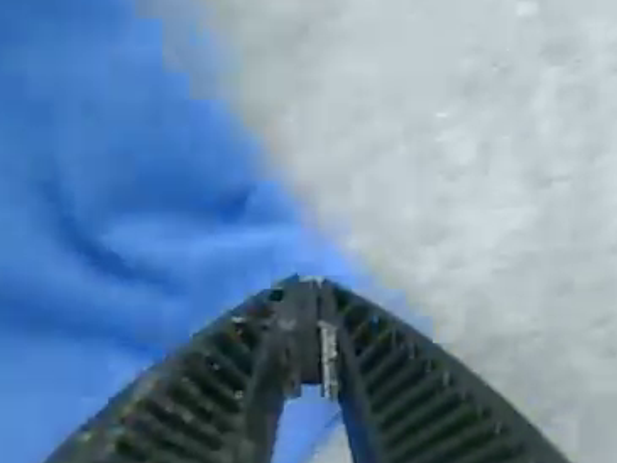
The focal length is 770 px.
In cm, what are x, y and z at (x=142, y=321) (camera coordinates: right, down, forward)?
(-4.2, 2.3, 20.3)

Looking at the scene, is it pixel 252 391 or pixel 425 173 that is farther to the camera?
pixel 425 173

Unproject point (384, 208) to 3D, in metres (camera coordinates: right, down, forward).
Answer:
(0.021, -0.006, 0.212)

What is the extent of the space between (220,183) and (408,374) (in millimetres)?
105

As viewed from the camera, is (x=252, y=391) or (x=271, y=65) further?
(x=271, y=65)

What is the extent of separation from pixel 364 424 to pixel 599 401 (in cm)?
16.0

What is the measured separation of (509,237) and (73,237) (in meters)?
0.120

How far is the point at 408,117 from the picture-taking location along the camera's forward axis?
8.28 inches

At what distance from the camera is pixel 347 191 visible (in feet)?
0.688

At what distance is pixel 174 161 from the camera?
199mm

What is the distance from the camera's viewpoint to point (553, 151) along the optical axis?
0.726ft

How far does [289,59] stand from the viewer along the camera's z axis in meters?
0.201

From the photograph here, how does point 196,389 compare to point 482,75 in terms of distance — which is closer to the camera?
point 196,389

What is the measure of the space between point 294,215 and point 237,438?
0.114 m

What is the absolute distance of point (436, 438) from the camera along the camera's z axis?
0.097 m

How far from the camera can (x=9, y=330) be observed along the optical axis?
0.197 metres

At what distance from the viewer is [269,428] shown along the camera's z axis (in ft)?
0.369

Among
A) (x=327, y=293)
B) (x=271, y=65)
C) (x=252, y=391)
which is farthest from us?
(x=271, y=65)

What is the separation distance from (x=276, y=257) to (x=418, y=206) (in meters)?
0.042

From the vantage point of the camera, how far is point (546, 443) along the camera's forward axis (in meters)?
0.093

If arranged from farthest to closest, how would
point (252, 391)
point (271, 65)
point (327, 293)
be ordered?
point (271, 65), point (327, 293), point (252, 391)

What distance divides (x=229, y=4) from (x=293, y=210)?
0.056 m

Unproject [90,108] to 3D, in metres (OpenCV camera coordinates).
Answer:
(-0.053, -0.030, 0.192)
